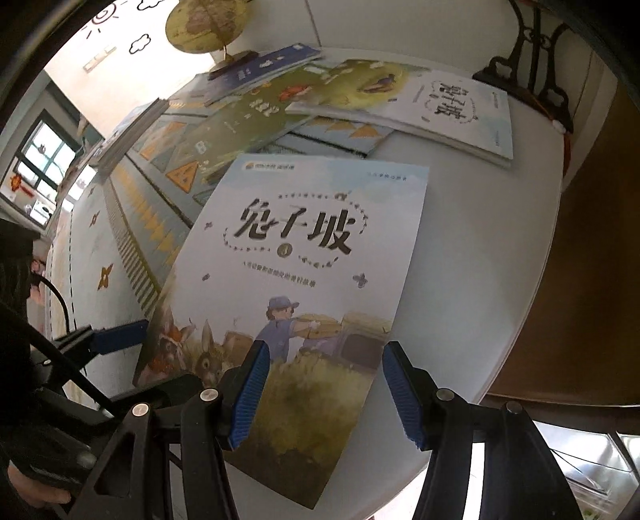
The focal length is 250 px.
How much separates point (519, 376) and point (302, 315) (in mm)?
131

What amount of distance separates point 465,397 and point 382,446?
49 millimetres

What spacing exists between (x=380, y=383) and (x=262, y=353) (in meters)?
0.060

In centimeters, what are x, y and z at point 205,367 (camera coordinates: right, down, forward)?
(-7.4, 5.3, 13.7)

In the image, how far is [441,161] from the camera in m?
0.153

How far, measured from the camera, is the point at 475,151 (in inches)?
5.82

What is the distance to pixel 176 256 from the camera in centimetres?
18.2

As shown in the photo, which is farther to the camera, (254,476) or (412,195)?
(412,195)

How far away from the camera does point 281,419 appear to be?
0.383ft

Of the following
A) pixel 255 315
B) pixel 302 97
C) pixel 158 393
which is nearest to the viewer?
pixel 158 393

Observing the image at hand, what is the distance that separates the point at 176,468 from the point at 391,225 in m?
0.225

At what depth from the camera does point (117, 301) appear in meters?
0.186

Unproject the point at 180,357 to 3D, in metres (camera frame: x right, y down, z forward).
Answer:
(-0.098, 0.051, 0.143)

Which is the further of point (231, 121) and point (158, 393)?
point (231, 121)

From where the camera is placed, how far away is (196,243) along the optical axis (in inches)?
6.71

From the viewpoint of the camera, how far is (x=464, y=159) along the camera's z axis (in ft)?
0.491

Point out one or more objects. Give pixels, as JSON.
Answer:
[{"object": "globe", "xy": [204, 23]}, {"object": "black metal stand", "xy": [531, 80]}]

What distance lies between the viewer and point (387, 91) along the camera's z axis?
0.191 meters
